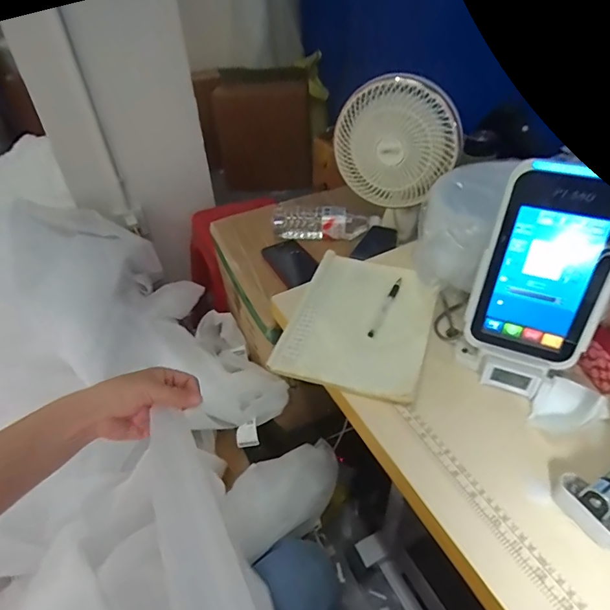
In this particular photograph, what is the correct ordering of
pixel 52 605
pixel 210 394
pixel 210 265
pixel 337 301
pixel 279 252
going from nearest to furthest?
1. pixel 52 605
2. pixel 337 301
3. pixel 210 394
4. pixel 279 252
5. pixel 210 265

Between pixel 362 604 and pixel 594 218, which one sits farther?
pixel 362 604

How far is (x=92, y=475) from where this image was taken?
699 mm

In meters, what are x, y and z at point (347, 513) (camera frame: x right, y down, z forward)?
(0.114, 0.561, 1.116)

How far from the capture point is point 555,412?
481 millimetres

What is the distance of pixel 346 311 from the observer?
0.614 m

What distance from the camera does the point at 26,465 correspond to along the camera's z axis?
40.1 centimetres

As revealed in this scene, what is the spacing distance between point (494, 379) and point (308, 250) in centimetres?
50.5

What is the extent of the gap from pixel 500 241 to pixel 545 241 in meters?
0.045

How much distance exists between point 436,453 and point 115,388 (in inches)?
13.88

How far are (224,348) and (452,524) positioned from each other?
73.3cm

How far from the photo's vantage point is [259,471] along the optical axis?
79.9cm

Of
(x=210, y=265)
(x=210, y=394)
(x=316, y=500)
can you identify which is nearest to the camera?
(x=316, y=500)

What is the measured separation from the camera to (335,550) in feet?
3.518

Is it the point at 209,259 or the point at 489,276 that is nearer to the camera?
the point at 489,276

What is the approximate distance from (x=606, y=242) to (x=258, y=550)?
59.4cm

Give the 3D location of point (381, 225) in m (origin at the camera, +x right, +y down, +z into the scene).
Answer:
(0.163, -0.169, 0.884)

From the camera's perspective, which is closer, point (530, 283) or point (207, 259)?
point (530, 283)

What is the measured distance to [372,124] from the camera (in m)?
0.703

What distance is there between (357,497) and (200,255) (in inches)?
35.67

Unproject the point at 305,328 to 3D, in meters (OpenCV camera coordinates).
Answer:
(0.001, 0.034, 0.596)

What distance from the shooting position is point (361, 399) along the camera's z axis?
506 millimetres

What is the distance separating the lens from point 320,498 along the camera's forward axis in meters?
0.747
